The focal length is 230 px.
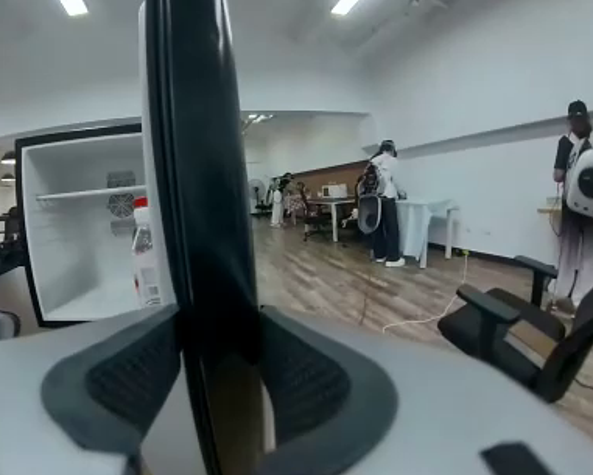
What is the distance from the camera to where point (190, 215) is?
0.08m

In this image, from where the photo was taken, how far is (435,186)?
3275 millimetres

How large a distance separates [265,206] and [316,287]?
3184mm

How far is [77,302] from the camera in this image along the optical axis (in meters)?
0.45

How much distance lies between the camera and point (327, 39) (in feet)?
10.07

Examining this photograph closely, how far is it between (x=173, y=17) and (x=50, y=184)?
642mm

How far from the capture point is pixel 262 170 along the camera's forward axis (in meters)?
5.21

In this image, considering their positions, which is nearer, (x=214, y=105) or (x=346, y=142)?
(x=214, y=105)

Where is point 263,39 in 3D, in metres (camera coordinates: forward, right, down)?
(2.782, -0.302, -2.936)

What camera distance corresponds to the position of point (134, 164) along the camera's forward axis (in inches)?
21.76

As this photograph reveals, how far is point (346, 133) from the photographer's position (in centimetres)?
415.9

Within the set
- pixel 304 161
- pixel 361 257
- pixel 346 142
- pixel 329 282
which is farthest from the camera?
pixel 304 161

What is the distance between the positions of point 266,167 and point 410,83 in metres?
3.33

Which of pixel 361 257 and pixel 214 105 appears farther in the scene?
pixel 361 257

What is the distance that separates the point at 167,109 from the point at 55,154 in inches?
23.79

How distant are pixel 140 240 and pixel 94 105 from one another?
3281 millimetres

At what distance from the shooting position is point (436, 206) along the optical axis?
297.8 centimetres

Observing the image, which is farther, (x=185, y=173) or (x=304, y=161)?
(x=304, y=161)

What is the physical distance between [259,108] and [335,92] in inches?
52.53

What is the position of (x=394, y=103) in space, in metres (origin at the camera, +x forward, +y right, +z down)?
(3.412, 1.658, -1.995)

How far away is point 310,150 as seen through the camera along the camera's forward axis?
480.6 centimetres

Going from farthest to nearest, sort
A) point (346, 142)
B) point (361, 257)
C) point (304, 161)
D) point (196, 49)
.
1. point (304, 161)
2. point (346, 142)
3. point (361, 257)
4. point (196, 49)

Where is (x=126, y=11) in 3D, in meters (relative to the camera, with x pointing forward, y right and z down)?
(1.632, -2.014, -2.952)
